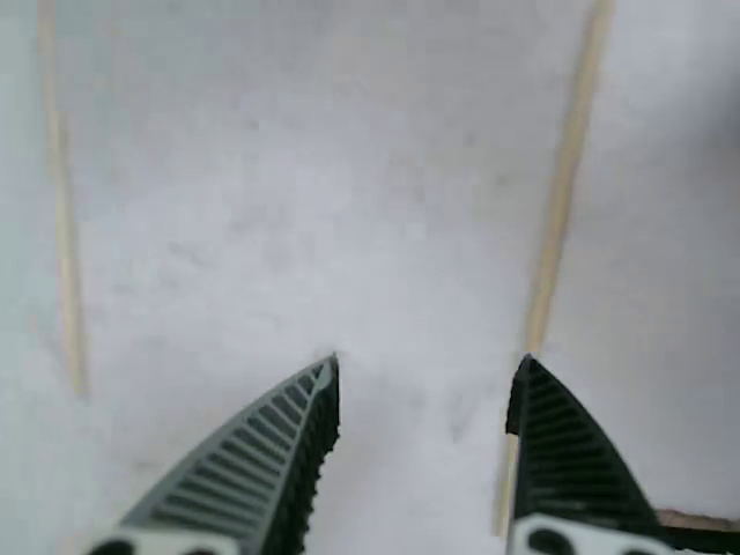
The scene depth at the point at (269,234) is 18.7 centimeters.
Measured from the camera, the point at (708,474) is 17.6 centimeters away.
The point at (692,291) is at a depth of 16.7 centimeters.
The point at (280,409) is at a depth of 11.3 centimeters.
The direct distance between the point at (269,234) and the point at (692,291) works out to 14.0 centimeters.
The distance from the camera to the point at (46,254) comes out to 20.5 centimeters.
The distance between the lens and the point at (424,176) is 17.4 centimeters.
